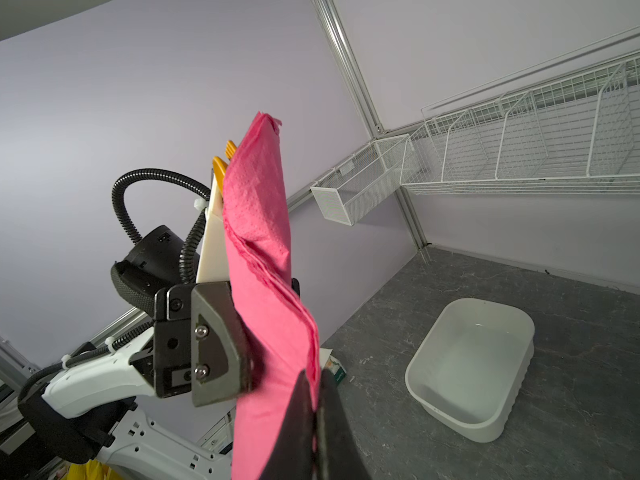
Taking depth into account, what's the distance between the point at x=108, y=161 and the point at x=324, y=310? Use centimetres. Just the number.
66.2

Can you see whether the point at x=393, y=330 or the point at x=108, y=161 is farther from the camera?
point at x=393, y=330

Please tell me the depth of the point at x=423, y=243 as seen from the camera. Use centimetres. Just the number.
98.1

